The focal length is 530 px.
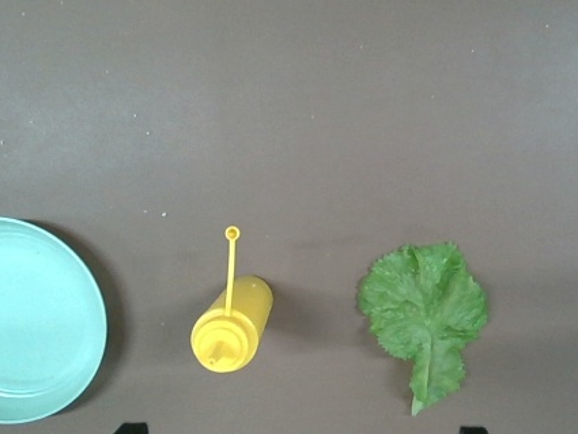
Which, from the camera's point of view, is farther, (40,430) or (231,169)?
(40,430)

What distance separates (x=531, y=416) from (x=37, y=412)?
0.48 m

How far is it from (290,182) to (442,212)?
14.7cm

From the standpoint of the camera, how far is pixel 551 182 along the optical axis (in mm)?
478

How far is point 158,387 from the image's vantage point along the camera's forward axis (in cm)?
52.8

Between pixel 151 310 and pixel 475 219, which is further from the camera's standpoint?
pixel 151 310

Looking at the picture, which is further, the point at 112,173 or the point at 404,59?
the point at 112,173

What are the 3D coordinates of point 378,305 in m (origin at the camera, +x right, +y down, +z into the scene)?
(0.086, 0.084, 0.494)

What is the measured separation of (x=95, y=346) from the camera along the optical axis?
51.5 centimetres

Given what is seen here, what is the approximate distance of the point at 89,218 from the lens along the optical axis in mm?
522

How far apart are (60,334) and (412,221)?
1.173 ft

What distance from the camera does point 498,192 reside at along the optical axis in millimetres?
483

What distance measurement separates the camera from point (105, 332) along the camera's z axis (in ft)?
1.65

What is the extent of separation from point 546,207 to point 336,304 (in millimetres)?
221

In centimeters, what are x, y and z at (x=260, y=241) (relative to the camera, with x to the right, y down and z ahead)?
(-2.6, 2.4, 50.8)

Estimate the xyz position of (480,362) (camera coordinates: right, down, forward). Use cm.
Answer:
(18.9, 14.4, 49.6)

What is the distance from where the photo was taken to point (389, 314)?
492mm

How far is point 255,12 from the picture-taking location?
1.619 feet

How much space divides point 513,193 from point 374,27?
0.20 meters

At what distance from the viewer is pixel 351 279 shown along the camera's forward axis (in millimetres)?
503

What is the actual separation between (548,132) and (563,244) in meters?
0.11
